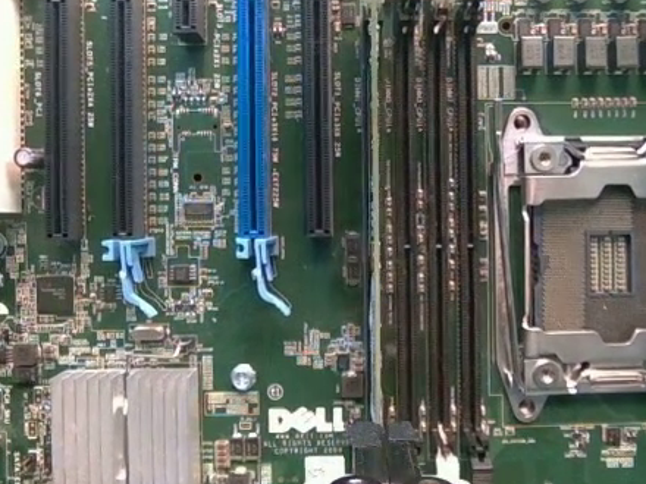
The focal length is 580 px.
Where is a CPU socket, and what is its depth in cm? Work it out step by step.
Position in the image: (614, 283)
Edge pixels: (612, 137), (619, 392)
Span in pixels = sqrt((619 - 612)^2 + (392 - 137)^2) = 255 px
Physical span: about 8.4 cm
Distance from the camera = focal length * physical span / span in pixels = 580 * 8.4 / 255 = 19.1 cm
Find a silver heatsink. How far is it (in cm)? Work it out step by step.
Position in the image: (125, 426)
Edge pixels: (51, 440), (198, 436)
Span in pixels = sqrt((198 - 51)^2 + (440 - 436)^2) = 147 px
Physical span: about 4.5 cm
Distance from the camera = focal length * physical span / span in pixels = 580 * 4.5 / 147 = 17.8 cm
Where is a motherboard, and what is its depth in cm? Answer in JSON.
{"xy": [282, 151], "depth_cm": 19.0}
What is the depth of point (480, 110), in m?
0.19
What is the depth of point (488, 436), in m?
0.19
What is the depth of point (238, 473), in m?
0.19
